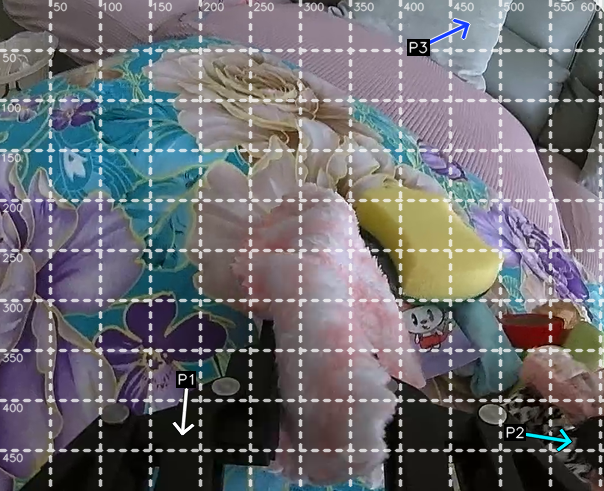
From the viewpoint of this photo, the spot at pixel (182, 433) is 0.064 m away.
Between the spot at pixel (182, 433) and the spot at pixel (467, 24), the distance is 0.928 m.
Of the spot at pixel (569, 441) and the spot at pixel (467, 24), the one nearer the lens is the spot at pixel (569, 441).
